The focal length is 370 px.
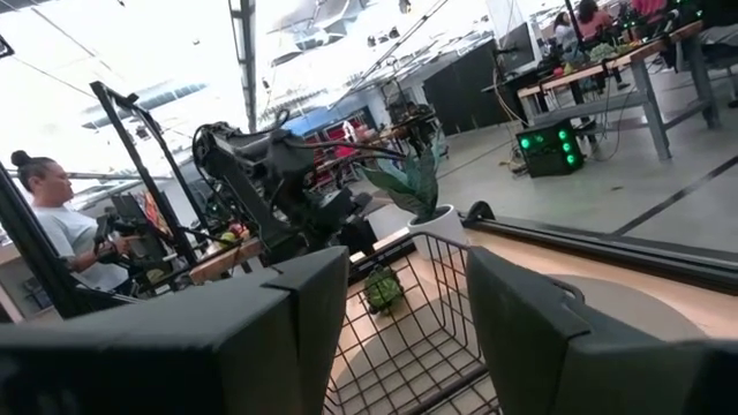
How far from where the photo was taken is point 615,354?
0.151 ft

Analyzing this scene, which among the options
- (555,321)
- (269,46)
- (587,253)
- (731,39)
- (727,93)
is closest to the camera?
(555,321)

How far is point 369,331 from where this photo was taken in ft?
1.798

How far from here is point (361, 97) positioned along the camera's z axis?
17.641 ft

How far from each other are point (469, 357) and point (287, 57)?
5487mm

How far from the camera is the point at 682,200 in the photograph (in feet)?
9.274

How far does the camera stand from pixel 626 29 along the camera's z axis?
337.4 cm

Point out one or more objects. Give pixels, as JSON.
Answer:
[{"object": "person", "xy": [52, 225]}]

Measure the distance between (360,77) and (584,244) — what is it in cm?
529.3

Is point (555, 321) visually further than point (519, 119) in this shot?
No

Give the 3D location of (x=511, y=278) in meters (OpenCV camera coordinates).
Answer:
(0.031, 0.016, 0.080)

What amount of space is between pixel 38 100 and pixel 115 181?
1087 millimetres

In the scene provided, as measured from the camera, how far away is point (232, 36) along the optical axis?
490.4 cm

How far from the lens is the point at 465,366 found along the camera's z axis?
39.6 centimetres

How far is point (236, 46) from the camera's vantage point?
4.962m

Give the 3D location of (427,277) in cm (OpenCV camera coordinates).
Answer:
(10.4, 12.2, 64.4)

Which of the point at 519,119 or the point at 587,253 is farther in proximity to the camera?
the point at 519,119

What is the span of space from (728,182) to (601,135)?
218.7cm
